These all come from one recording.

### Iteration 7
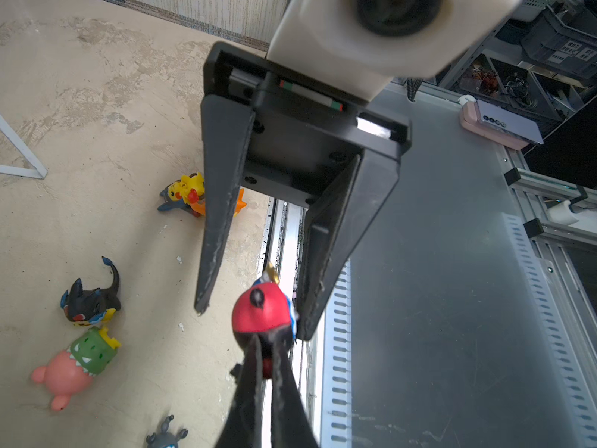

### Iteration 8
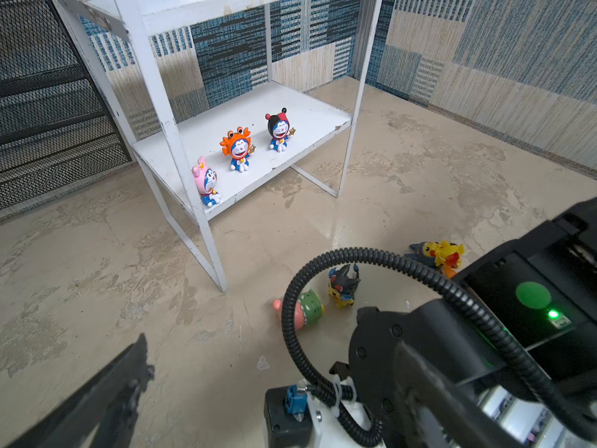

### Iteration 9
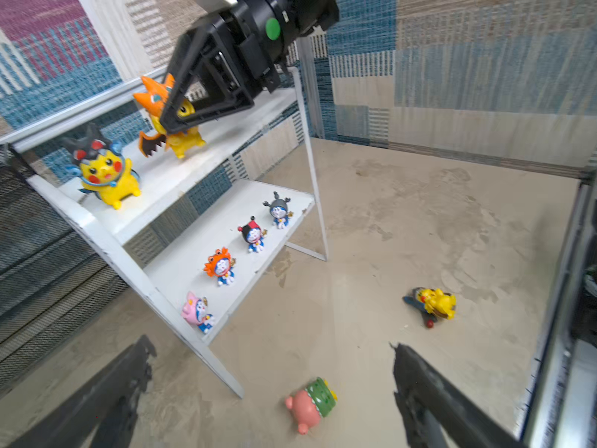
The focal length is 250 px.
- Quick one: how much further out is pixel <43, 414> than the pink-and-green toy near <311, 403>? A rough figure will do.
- 8 cm
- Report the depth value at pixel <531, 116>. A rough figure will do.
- 61 cm
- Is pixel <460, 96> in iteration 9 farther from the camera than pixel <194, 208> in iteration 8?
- Yes
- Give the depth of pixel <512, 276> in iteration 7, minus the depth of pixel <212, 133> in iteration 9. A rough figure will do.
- 20 cm
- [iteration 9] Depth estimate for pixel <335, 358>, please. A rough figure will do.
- 42 cm
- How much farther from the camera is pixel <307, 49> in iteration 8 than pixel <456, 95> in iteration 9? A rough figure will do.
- 10 cm
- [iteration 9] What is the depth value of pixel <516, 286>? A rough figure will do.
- 45 cm
